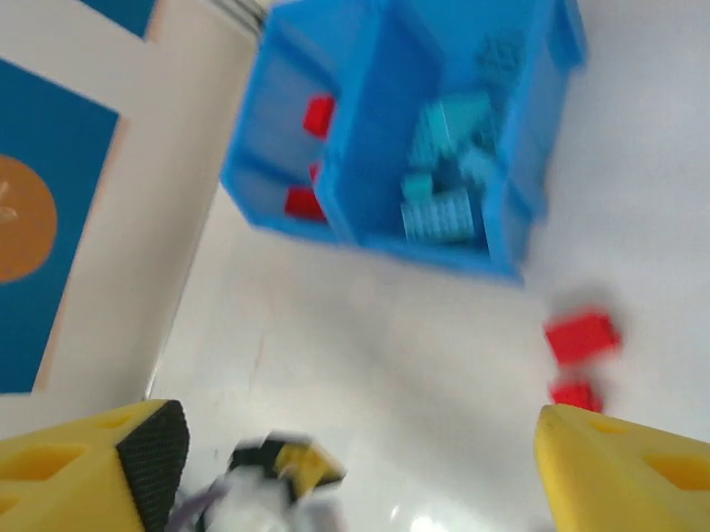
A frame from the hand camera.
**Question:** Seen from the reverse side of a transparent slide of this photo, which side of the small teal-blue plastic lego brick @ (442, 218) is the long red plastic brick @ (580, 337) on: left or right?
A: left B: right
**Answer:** A

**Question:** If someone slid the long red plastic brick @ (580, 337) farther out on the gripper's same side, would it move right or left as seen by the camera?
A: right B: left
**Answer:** A

